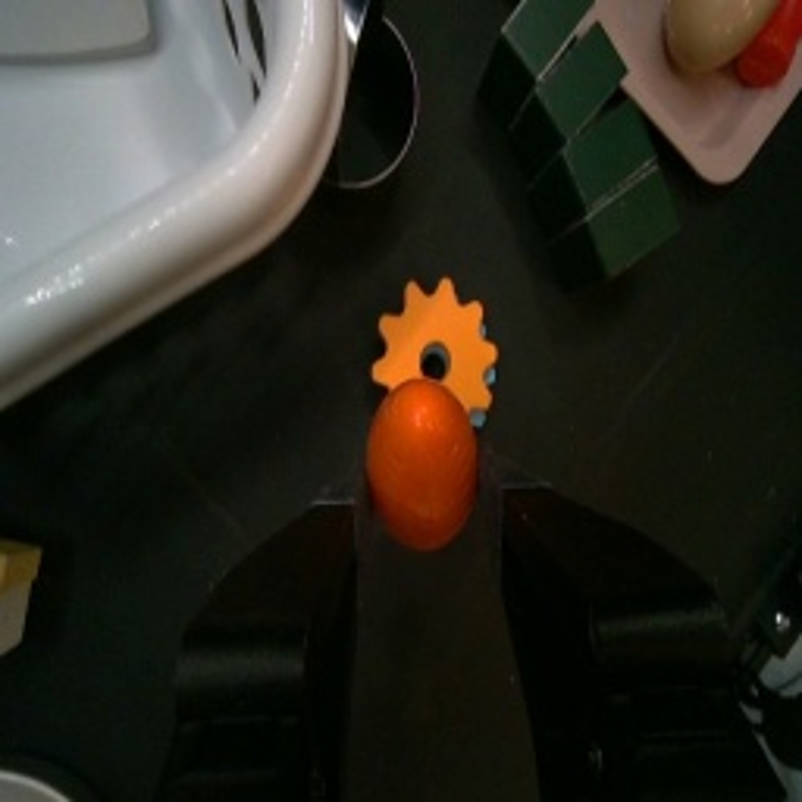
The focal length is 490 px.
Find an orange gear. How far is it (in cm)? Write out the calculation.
Location: (437, 324)
Opposite edges: (384, 320), (492, 362)
Apparent span = sqrt((492 - 384)^2 + (362 - 320)^2) = 116 px
Real span: about 4.5 cm
Distance = focal length * real span / apparent span = 490 * 4.5 / 116 = 19.0 cm
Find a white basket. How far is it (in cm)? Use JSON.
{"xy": [139, 177], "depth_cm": 20.0}
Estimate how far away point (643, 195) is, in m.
0.181
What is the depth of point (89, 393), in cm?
20.1
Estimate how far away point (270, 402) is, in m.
0.207
